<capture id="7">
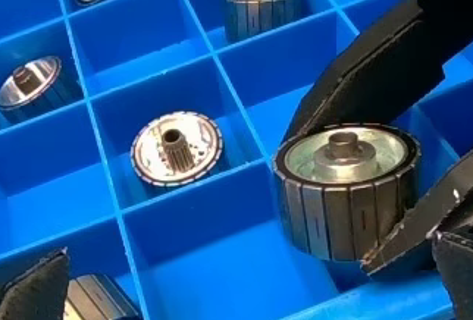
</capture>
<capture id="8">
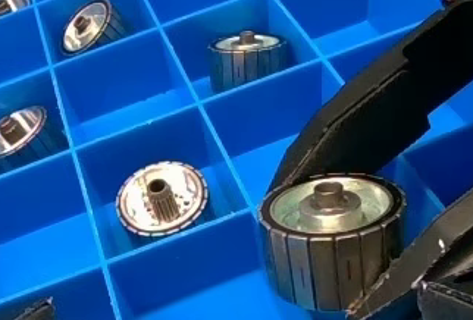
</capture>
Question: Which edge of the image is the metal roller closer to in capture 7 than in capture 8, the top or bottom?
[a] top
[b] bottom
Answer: a

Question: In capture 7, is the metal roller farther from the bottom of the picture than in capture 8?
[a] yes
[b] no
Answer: a

